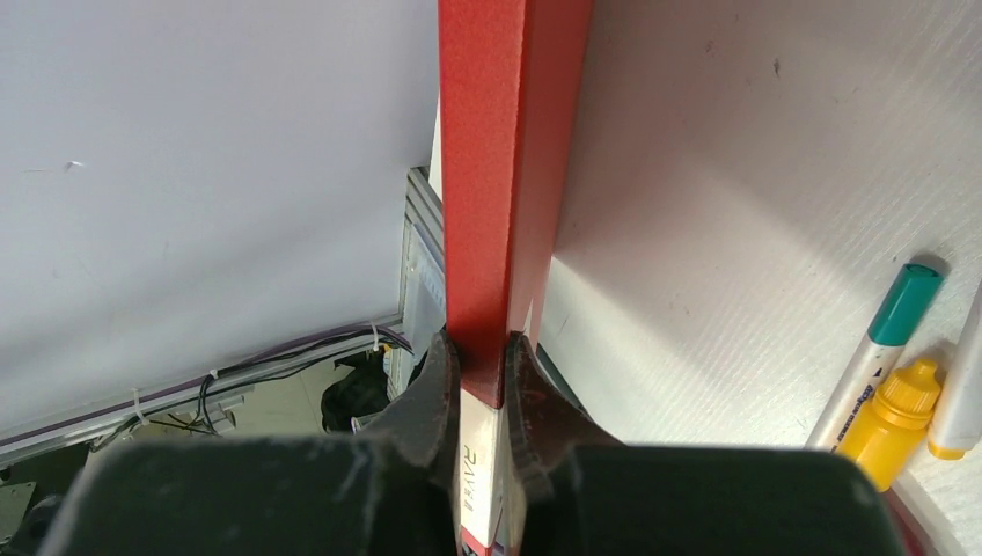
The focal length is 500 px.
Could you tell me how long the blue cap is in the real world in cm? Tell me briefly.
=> It comes to about 3 cm.
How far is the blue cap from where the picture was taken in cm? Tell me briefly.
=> 17 cm from the camera.
